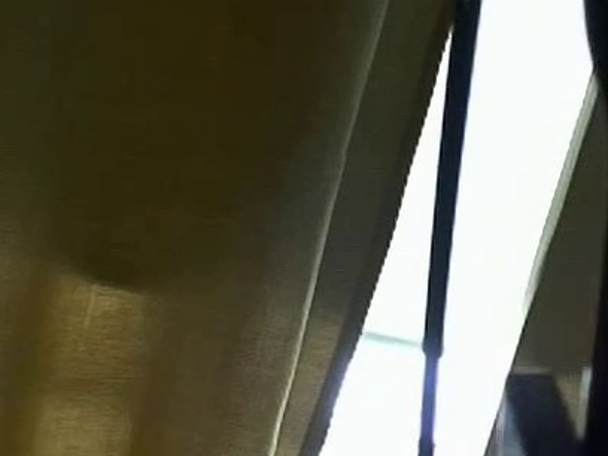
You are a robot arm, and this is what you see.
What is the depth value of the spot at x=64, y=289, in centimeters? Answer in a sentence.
Along the camera's viewing axis, the spot at x=64, y=289 is 103.6 cm out.
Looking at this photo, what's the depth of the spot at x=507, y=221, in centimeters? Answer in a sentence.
In this image, the depth of the spot at x=507, y=221 is roughly 116.3 cm.
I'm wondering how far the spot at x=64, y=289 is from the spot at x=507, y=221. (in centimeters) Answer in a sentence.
distance from the spot at x=507, y=221 to the spot at x=64, y=289 is roughly 46.4 cm
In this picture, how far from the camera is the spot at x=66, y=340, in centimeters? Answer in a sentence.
In camera coordinates, the spot at x=66, y=340 has a depth of 105.2 cm.
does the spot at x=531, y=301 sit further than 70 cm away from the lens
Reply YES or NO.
YES
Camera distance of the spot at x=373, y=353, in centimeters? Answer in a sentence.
The camera sees the spot at x=373, y=353 at a depth of 116.9 cm.
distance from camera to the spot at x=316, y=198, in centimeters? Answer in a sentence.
Looking through the camera, the spot at x=316, y=198 is about 101.7 cm away.
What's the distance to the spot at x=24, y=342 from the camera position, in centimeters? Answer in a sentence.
The z-distance from the camera to the spot at x=24, y=342 is 99.2 cm.
